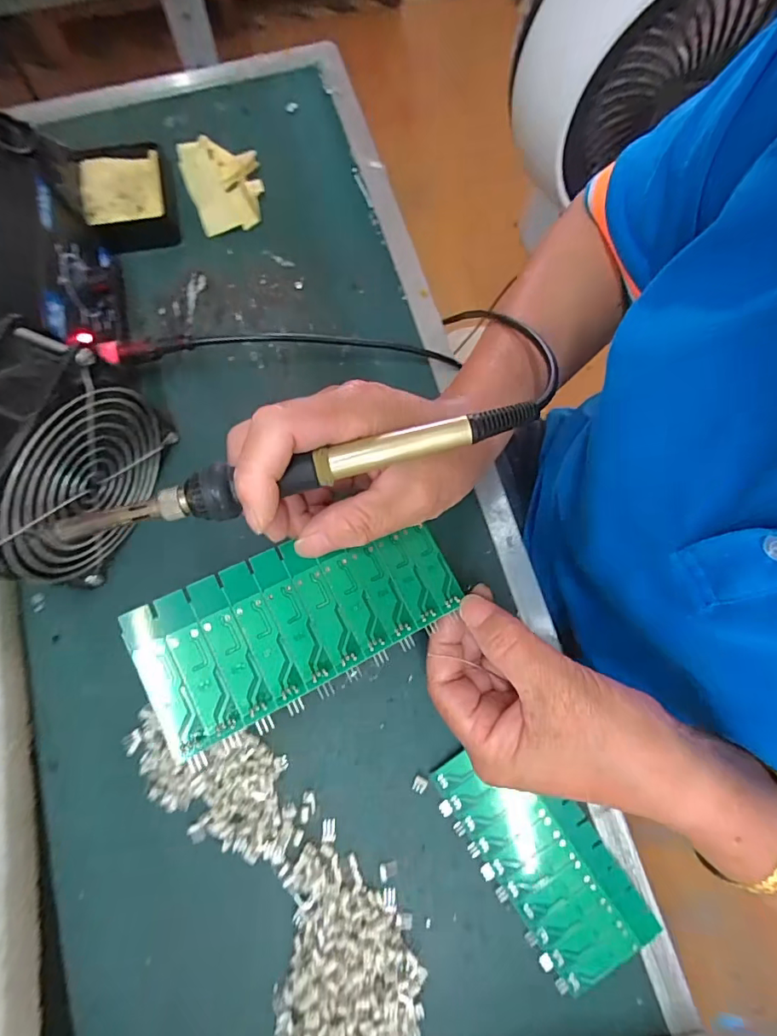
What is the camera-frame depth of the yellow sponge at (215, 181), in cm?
38.2
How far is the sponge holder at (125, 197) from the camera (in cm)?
37.3
